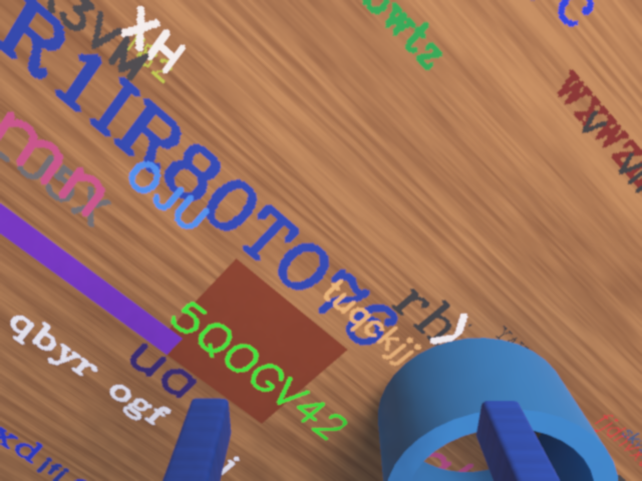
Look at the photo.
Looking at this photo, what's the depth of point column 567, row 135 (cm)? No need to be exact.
Approximately 19 centimeters
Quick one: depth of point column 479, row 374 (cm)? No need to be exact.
Approximately 20 centimeters
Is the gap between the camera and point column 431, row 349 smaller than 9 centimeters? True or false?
False
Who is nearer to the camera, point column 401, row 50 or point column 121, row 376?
Point column 401, row 50
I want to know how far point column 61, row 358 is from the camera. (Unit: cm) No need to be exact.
Approximately 24 centimeters
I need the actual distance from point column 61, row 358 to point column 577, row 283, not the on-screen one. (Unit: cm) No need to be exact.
Approximately 25 centimeters
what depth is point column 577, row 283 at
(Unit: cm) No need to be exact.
Approximately 21 centimeters
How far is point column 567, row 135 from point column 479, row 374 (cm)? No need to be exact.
Approximately 10 centimeters
